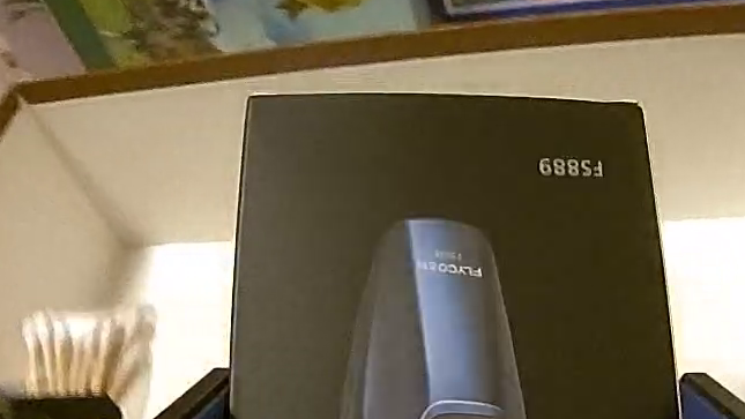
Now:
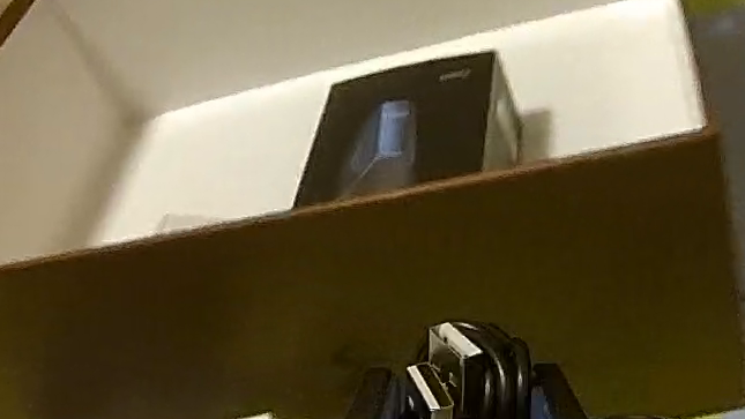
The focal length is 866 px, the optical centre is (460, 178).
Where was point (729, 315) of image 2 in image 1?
out of view
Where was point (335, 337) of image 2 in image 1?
out of view
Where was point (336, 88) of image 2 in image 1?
hidden
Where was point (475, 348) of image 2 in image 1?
out of view
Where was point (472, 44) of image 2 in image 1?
hidden
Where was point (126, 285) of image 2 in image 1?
out of view
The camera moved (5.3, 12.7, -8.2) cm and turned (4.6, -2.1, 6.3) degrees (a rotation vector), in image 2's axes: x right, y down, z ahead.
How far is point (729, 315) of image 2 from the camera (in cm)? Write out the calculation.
In image 1: out of view, so can't triangulate
Depth ~ 23.2 cm
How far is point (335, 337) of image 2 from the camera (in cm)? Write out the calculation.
In image 1: out of view, so can't triangulate
Depth ~ 24.8 cm
